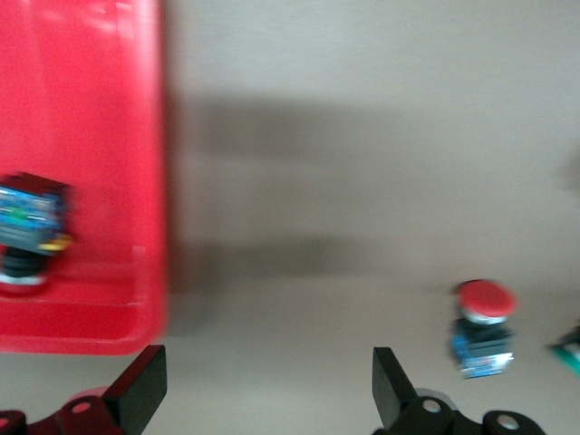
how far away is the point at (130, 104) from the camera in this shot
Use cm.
21.8
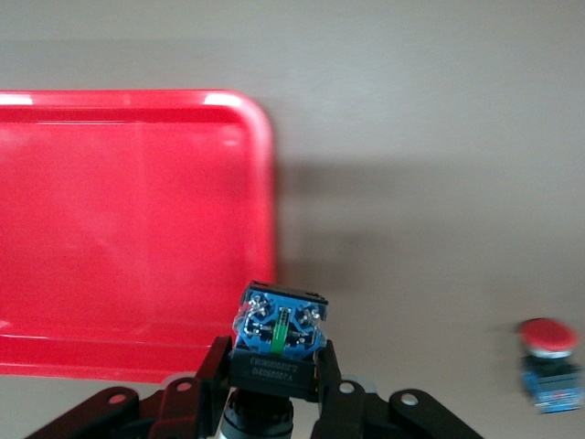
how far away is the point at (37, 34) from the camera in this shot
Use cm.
29.4
